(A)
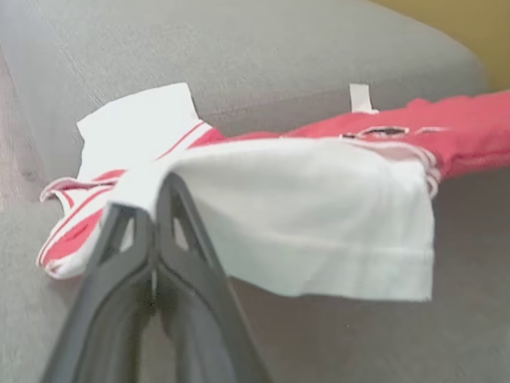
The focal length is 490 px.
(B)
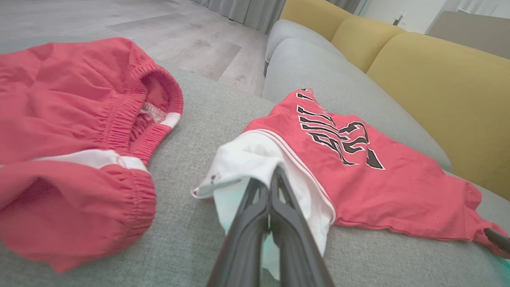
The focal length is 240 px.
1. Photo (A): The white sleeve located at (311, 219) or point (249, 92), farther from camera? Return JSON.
{"answer": "point (249, 92)"}
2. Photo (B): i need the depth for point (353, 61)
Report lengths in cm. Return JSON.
{"answer_cm": 172.6}
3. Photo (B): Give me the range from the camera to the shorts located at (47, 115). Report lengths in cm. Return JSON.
{"answer_cm": 15.0}
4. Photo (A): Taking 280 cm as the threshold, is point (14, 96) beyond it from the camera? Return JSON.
{"answer": false}
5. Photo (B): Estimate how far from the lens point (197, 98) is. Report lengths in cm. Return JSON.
{"answer_cm": 29.6}
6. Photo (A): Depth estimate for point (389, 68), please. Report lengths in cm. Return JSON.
{"answer_cm": 61.2}
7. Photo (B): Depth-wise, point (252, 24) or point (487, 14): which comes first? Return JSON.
{"answer": "point (487, 14)"}
